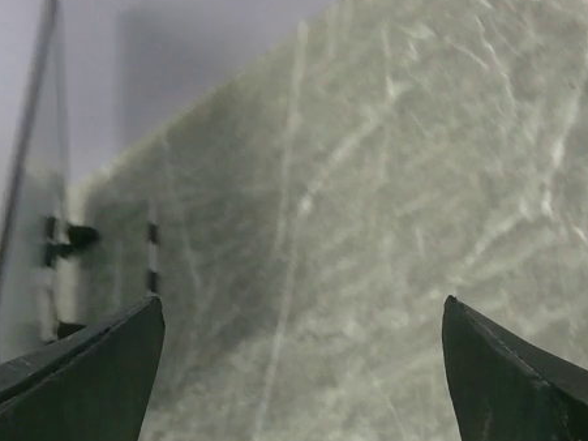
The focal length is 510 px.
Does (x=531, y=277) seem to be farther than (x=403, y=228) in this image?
No

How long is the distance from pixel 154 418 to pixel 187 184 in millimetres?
274

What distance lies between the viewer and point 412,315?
1.218ft

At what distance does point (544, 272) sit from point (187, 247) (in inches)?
14.56

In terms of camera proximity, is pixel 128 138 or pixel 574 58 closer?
pixel 574 58

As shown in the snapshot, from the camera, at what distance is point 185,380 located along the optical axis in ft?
1.553

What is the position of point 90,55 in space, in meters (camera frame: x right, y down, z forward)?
(-0.249, -0.202, 0.650)

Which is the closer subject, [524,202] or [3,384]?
[3,384]

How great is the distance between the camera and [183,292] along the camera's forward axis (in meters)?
0.535

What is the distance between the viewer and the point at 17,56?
0.642 m

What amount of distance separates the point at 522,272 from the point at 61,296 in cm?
57.0

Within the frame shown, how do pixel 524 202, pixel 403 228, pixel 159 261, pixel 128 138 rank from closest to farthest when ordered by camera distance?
pixel 524 202, pixel 403 228, pixel 159 261, pixel 128 138

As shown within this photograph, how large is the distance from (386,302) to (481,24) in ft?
0.910

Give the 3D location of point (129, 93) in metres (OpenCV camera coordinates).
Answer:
(-0.217, -0.167, 0.697)

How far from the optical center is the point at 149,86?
0.693 m

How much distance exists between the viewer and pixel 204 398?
45.0cm

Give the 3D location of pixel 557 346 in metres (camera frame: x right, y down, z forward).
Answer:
(0.163, 0.078, 0.304)

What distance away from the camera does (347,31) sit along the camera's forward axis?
0.588 metres

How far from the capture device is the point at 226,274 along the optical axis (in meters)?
0.511

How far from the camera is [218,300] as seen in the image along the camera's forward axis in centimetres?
49.9

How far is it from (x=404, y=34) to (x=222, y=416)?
409 mm

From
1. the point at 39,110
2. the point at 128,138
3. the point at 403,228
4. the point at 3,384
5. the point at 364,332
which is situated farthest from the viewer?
the point at 128,138

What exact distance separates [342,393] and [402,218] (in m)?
0.148
